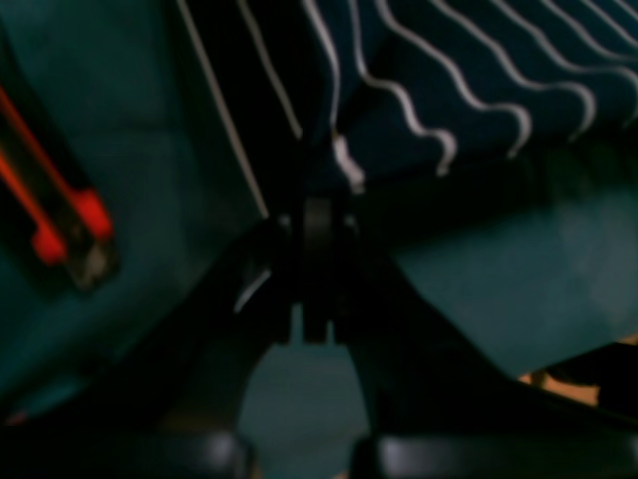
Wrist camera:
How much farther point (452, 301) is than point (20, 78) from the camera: 0.081 meters.
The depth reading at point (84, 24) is 0.162 meters.
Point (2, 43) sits 0.145 meters from the camera.
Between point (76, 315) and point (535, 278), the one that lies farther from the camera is point (535, 278).
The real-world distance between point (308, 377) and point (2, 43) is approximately 0.205 meters.
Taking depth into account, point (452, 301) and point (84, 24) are 0.244 meters apart.
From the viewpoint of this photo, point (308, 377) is 0.192 meters away.
